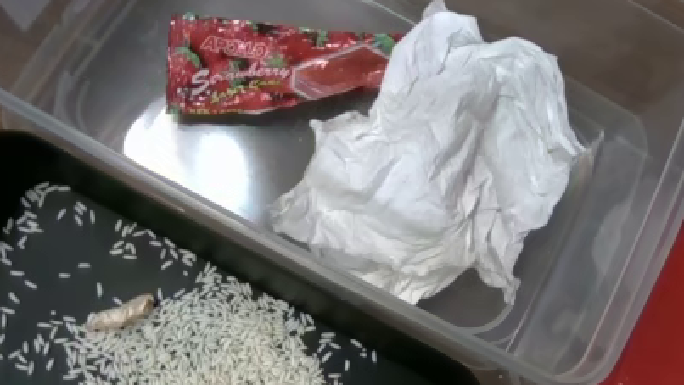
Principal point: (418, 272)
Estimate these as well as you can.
Roughly where is the tissue relative to the camera, in centimetres? Use x right, y forward, z up for the axes and give x, y, z. (0.4, 26.6, 3.8)
Roughly where is the red wrapper relative to the camera, in centimetres? Use x right, y forward, z up for the axes and give x, y, z. (-9.2, 30.1, 11.3)
